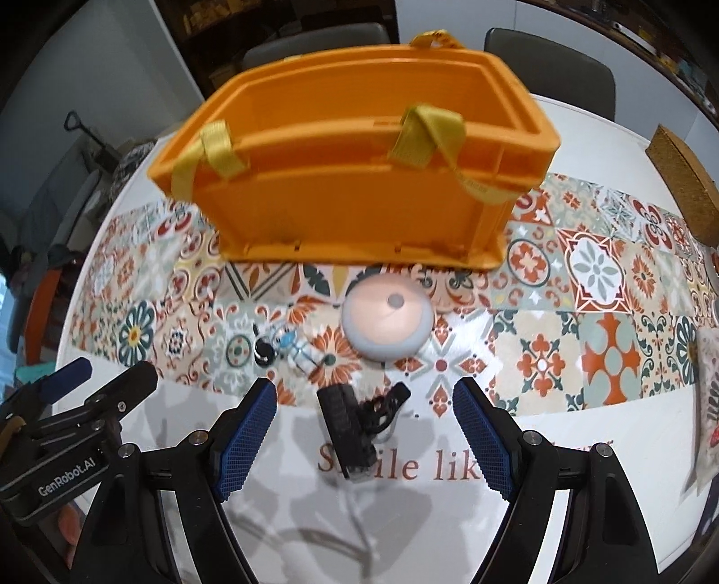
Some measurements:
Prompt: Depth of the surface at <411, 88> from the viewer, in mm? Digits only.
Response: 223

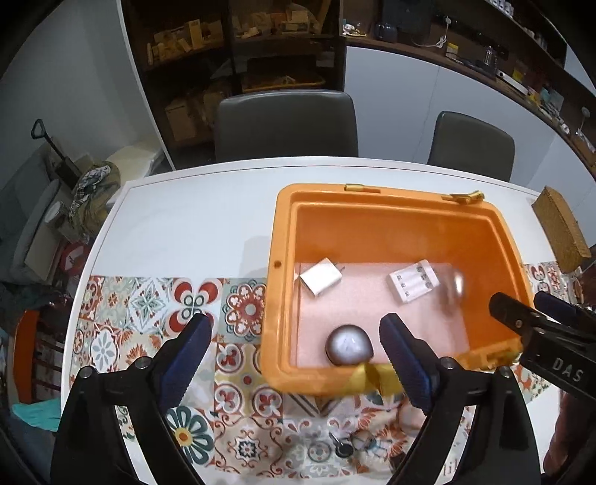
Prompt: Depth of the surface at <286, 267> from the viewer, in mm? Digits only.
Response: 190

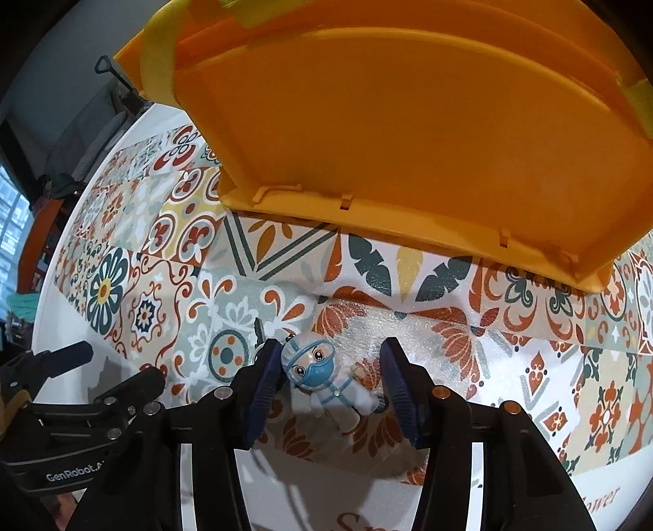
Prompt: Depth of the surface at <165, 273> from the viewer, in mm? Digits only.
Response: 174

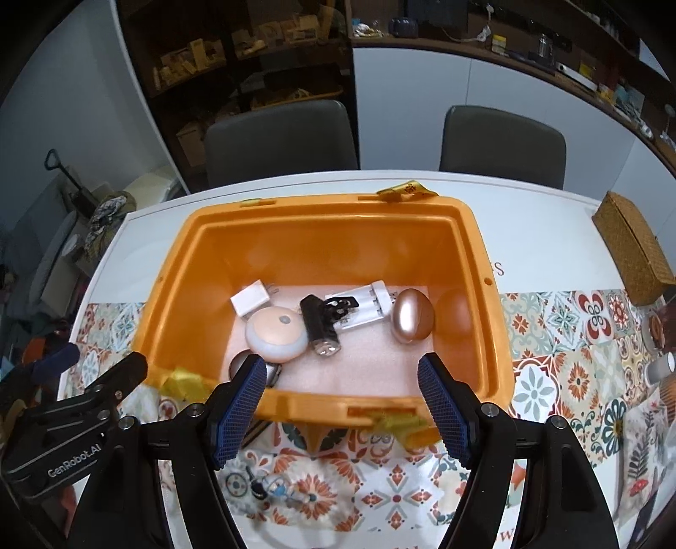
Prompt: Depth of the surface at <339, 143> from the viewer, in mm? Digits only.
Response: 548

